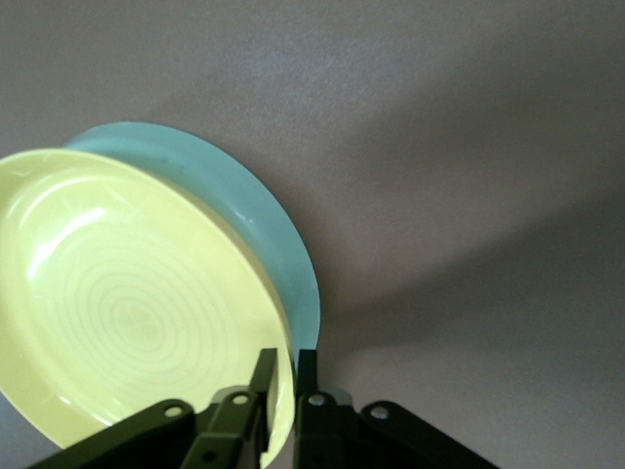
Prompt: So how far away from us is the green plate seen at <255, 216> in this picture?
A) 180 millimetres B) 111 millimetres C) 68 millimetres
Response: A) 180 millimetres

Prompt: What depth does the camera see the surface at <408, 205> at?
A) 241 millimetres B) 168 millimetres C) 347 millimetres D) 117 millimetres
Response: B) 168 millimetres

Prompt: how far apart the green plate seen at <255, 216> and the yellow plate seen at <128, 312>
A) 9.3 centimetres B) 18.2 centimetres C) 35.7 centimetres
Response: A) 9.3 centimetres

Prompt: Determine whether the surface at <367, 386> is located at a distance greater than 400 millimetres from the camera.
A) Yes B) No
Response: B) No

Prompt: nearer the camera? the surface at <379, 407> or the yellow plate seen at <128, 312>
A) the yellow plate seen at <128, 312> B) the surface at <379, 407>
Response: B) the surface at <379, 407>

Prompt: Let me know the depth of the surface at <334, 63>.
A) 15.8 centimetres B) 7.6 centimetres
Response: A) 15.8 centimetres

